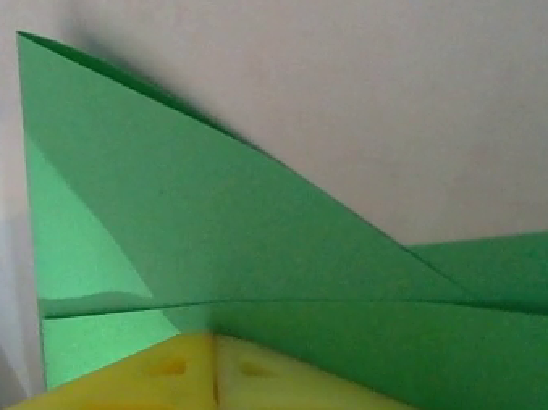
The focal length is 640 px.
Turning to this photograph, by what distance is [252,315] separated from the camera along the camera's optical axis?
0.09m

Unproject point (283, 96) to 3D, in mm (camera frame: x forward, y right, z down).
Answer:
(66, 1, -11)

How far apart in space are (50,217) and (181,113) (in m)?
0.04

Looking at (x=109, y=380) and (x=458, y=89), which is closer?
(x=458, y=89)

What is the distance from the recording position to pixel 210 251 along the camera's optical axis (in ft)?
0.28

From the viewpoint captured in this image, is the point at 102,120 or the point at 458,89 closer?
the point at 458,89

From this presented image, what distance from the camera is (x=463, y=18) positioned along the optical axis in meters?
0.05

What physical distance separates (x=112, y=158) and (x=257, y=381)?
35 millimetres

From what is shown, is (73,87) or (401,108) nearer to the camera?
(401,108)

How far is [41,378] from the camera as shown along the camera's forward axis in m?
0.16

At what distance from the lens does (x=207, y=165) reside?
0.08 m

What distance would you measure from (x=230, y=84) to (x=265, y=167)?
0.01m

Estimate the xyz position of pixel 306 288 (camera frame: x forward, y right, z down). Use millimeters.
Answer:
(77, 4, 10)

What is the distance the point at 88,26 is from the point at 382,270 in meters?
0.05

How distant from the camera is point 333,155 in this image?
6.6 cm

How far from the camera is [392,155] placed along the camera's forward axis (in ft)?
0.20

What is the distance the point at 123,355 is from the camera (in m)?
0.11

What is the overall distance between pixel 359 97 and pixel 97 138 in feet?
0.14

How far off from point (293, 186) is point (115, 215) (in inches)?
1.29

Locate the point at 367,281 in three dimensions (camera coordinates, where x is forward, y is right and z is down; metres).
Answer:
(0.071, 0.010, 0.008)

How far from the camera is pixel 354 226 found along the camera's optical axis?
0.224ft
